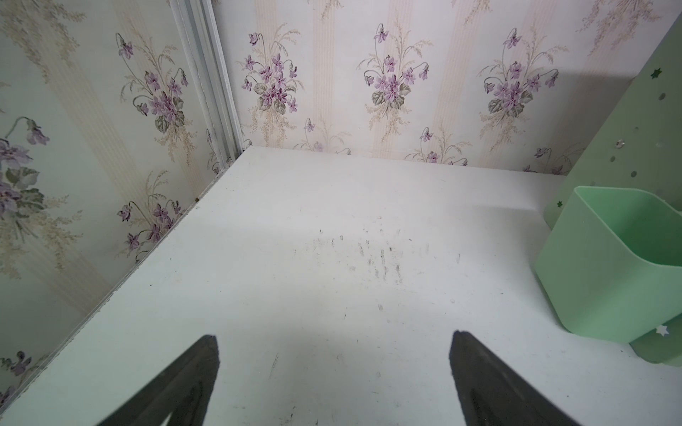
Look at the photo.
Q1. So how far away from us is the point at (82, 67) in this picture? [cm]
A1. Estimated at 25.9cm.

Q2. Quick one: depth of the point at (505, 29)? [cm]
A2. It's roughly 38.1cm from the lens.

Q3. So how far away from us is the point at (179, 249) in this picture? [cm]
A3. Roughly 29.6cm from the viewpoint.

Q4. Let me know the depth of the point at (413, 19). [cm]
A4. The point at (413, 19) sits about 39.3cm away.

Q5. Give me the range from the camera to the point at (84, 332). [cm]
A5. 22.1cm, roughly.

Q6. I want to know how far the point at (443, 274) is from the camera. [cm]
A6. Close to 27.3cm.

Q7. distance the point at (84, 332) and the point at (505, 29)
[cm]
A7. It comes to 64.8cm.

Q8. What's the depth to the point at (444, 168)? [cm]
A8. Close to 45.0cm.

